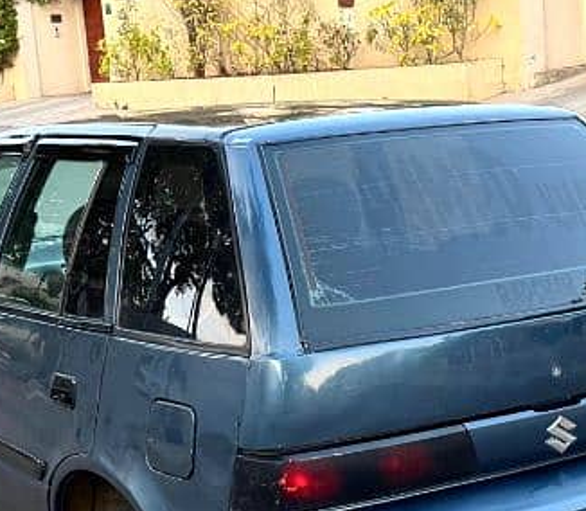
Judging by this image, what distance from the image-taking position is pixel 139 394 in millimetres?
3403

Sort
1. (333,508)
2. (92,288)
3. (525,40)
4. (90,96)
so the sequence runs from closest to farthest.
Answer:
1. (333,508)
2. (92,288)
3. (525,40)
4. (90,96)

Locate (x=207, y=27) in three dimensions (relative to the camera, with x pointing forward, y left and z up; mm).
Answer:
(28789, 1711, 4542)

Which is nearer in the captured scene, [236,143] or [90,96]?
[236,143]

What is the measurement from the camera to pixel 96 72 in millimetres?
38625

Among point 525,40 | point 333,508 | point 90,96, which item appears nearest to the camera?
point 333,508

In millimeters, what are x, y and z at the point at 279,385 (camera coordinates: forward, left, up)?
(3077, 30, -285)

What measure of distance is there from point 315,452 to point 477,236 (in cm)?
77

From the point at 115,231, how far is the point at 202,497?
0.87 m

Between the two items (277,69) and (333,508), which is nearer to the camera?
(333,508)

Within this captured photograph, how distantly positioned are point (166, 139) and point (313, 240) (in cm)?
60

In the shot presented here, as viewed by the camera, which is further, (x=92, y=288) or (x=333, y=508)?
(x=92, y=288)

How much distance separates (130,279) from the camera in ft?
11.9

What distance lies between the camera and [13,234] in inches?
169

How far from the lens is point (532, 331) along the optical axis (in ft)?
10.9

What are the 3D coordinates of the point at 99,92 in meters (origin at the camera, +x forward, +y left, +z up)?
(32.32, 4.36, 3.66)

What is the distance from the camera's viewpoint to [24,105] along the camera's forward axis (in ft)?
120

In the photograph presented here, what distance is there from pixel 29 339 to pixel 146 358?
0.65m

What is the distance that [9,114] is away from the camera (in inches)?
1365

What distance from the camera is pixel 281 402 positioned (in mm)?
3073

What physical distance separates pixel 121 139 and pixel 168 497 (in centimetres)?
109

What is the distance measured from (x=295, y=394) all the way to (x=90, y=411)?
28.8 inches

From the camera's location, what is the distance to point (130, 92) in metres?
30.9
